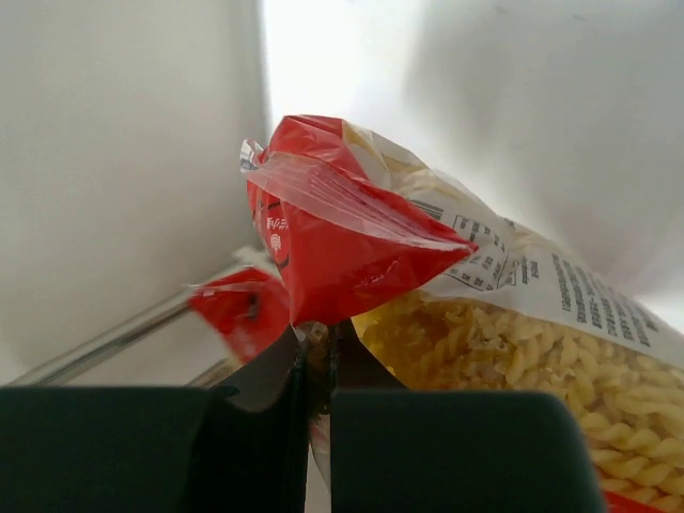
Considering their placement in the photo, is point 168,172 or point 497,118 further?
point 168,172

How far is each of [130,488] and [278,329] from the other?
1.182ft

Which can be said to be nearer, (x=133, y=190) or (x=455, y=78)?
(x=455, y=78)

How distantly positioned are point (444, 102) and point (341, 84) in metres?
0.098

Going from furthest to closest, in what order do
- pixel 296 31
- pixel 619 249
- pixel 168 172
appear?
pixel 168 172 → pixel 296 31 → pixel 619 249

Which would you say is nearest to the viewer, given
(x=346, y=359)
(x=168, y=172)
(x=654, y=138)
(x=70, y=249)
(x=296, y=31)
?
(x=346, y=359)

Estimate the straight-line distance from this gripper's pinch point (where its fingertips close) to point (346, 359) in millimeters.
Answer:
58

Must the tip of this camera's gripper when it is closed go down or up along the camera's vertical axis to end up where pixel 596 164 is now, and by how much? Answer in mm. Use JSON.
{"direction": "up", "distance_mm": 69}

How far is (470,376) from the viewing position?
11.6 cm

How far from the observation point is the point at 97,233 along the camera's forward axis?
0.394 m

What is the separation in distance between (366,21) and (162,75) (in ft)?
0.608

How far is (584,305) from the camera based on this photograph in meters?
0.127

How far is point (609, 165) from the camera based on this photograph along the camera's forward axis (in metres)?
0.221

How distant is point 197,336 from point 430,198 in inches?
19.43

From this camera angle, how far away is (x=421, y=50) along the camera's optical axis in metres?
0.271

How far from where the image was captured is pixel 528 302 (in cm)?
12.3

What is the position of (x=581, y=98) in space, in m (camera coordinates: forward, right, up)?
(0.216, 0.125, 0.084)

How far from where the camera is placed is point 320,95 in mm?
361

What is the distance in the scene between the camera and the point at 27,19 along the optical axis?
27.7cm

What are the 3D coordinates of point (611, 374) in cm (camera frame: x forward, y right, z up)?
(11.2, 7.3, -3.1)

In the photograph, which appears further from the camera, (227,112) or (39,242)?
(227,112)

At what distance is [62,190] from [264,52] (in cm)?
21.6

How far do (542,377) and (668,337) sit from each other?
0.154ft

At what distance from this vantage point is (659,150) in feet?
0.662

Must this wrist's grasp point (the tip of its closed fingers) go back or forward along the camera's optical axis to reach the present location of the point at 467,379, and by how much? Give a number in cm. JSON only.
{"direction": "back", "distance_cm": 3.4}

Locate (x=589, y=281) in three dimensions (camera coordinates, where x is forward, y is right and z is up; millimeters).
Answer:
(138, 82, -7)

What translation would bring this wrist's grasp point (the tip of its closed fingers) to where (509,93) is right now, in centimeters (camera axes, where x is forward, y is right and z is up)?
(9.3, 10.3, 11.4)
